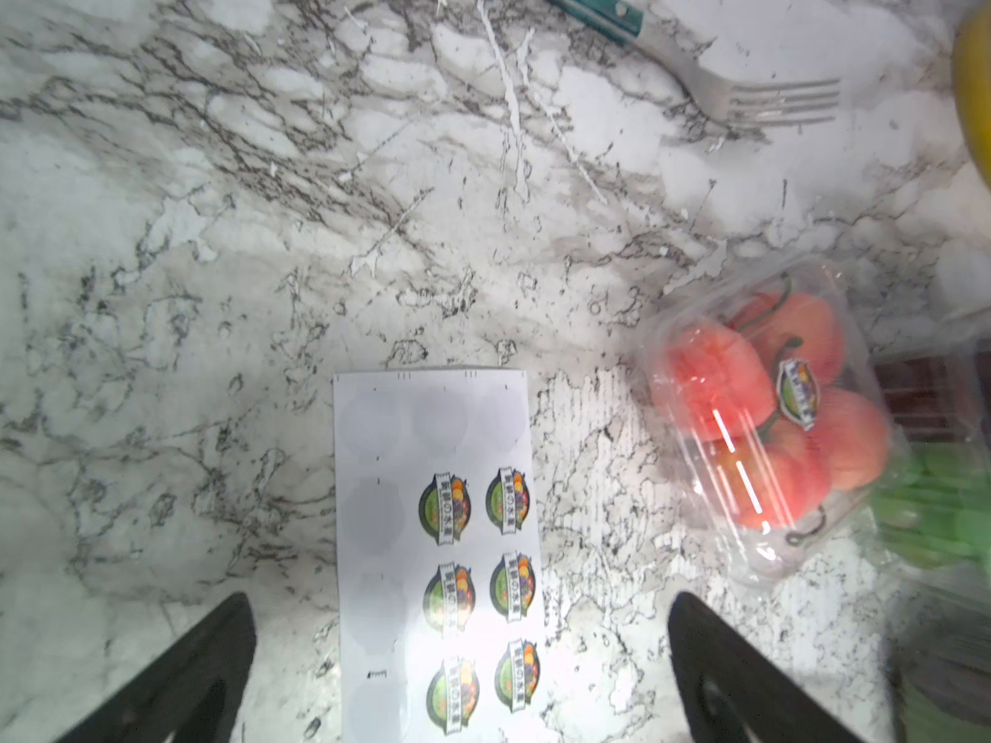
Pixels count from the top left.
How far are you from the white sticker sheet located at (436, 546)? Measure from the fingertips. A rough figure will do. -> 5 centimeters
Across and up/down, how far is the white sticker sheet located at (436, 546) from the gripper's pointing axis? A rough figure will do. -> 1 centimeter to the left and 3 centimeters down
